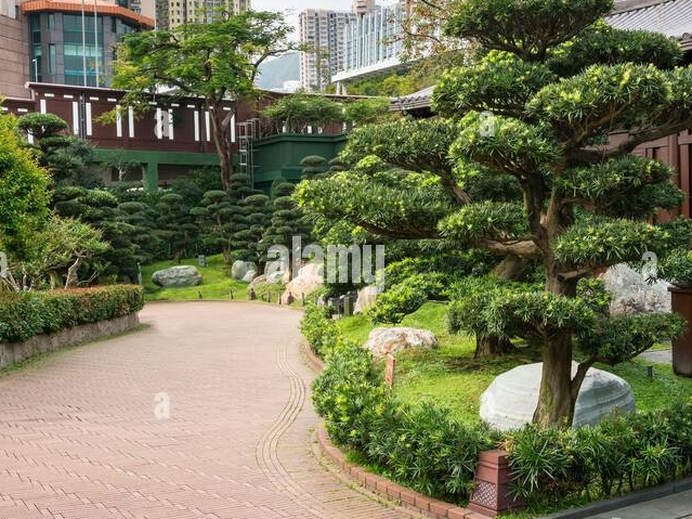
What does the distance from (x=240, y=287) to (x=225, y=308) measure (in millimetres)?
5802

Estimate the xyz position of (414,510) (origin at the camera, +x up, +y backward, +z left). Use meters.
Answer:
(-1.97, -6.89, -0.53)

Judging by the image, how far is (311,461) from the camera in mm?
8744

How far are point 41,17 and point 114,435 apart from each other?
61.9 meters

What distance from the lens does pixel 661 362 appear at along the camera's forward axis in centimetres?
1207

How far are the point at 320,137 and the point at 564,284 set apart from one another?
3683 cm

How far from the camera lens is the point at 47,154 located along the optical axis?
31.2m

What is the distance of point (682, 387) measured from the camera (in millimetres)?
10791

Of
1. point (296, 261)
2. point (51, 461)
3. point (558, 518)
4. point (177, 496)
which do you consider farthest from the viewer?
point (296, 261)

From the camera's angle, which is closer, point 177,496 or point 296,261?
point 177,496

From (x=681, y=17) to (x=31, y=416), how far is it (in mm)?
14996

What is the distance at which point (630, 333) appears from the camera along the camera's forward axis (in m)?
7.77

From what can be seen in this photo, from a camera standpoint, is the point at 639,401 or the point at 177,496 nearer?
the point at 177,496

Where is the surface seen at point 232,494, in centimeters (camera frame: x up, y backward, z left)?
(-202, -753, 98)

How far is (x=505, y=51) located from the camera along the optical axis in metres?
8.47

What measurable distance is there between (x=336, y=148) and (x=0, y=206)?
28712 mm

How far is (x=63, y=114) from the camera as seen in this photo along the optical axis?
133 ft

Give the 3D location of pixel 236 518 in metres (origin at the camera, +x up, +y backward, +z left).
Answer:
(-2.01, -6.82, 0.85)

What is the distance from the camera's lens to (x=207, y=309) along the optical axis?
99.0ft

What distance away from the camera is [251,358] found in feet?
56.6

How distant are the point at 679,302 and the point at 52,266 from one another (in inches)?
685

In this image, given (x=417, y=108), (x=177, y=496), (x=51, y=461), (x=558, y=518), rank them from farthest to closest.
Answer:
(x=417, y=108)
(x=51, y=461)
(x=177, y=496)
(x=558, y=518)

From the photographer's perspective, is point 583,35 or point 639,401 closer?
point 583,35
